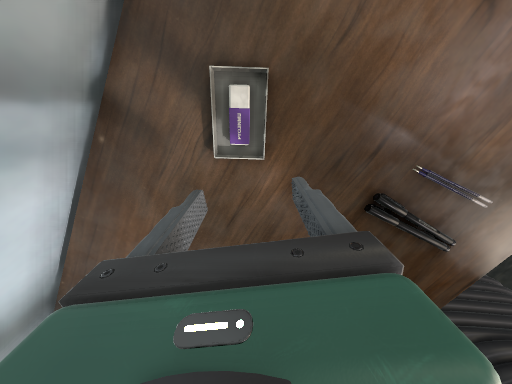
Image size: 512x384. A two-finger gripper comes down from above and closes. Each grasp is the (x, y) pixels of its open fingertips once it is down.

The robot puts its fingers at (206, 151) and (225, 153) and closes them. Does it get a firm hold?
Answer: No

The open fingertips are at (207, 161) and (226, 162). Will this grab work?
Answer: No

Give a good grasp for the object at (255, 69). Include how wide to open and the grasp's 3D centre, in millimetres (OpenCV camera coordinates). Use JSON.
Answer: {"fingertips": [[204, 115], [225, 116]], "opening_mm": 24, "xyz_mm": [-47, -87, 214]}

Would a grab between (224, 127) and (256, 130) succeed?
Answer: Yes

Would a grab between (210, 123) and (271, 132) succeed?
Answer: No

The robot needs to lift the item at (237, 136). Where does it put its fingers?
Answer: [[223, 118], [258, 117]]

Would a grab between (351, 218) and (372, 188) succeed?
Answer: No

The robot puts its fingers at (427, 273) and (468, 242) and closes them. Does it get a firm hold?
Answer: No

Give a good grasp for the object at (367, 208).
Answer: [[398, 236], [423, 210]]

